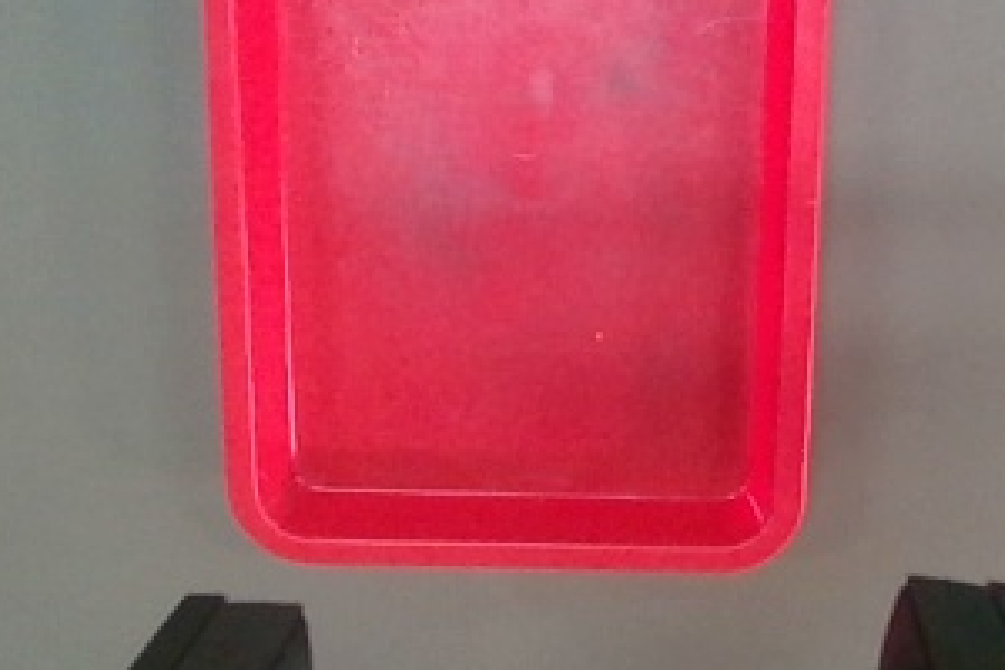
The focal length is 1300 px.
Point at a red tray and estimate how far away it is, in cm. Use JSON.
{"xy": [520, 61], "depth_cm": 58.2}
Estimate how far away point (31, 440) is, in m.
0.615
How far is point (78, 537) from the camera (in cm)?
62.5
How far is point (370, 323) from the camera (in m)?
0.605
